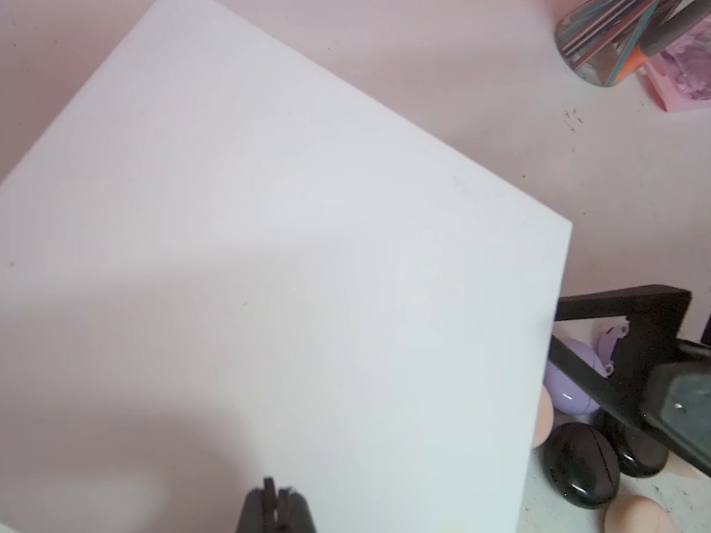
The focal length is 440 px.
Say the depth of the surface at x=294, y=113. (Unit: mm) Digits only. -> 143
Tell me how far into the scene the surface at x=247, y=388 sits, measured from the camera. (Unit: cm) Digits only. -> 10.9
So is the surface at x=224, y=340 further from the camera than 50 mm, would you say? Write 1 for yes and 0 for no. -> 1
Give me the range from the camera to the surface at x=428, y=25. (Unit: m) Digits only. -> 0.432
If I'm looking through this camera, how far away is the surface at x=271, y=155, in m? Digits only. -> 0.135
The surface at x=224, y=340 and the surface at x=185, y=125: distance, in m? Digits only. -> 0.063
